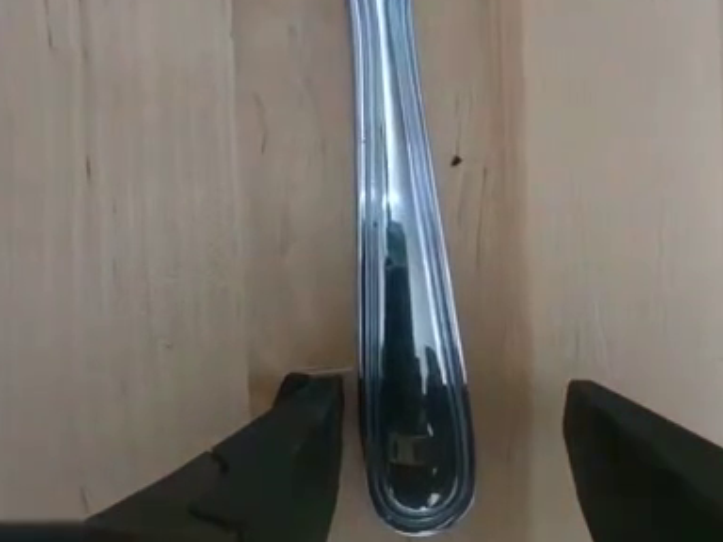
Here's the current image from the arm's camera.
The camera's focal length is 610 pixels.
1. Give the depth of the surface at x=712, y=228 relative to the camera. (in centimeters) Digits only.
10.4
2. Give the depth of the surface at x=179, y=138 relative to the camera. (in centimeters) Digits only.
9.9
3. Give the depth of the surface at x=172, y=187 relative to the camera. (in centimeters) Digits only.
9.9
